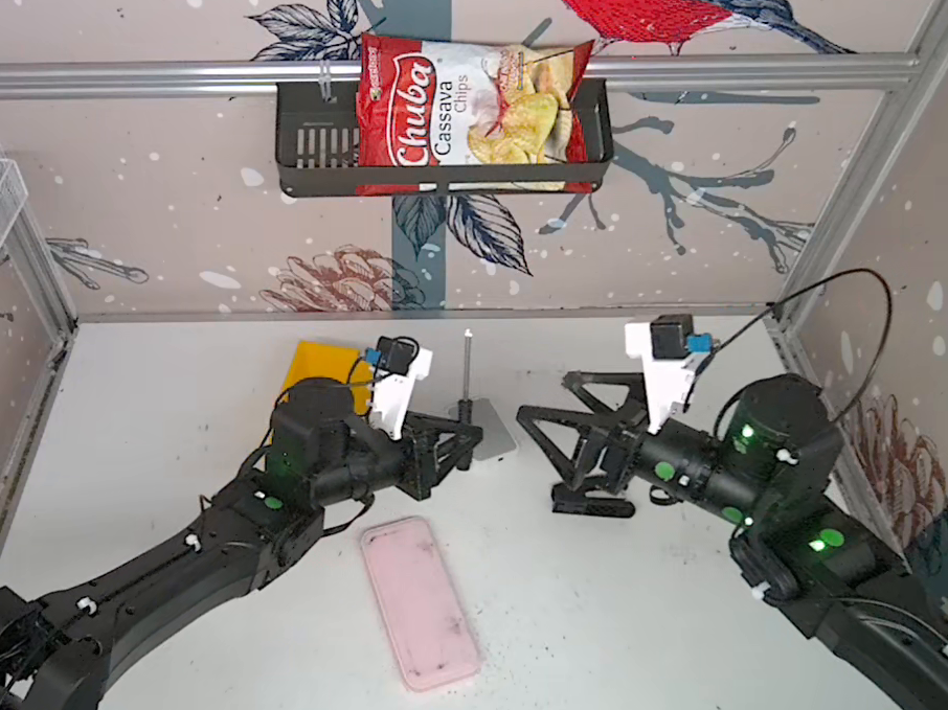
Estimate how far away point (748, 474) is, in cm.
56.1
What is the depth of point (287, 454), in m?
0.635
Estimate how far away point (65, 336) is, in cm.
126.7
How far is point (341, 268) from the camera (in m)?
1.215
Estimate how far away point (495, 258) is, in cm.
121.0
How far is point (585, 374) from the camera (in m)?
0.714
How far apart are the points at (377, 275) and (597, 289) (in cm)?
36.6
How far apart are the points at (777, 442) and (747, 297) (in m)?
0.822
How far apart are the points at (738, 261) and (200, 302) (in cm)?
87.1
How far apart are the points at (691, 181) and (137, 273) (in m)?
0.858
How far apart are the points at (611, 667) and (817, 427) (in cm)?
45.9
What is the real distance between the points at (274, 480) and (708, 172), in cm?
80.0
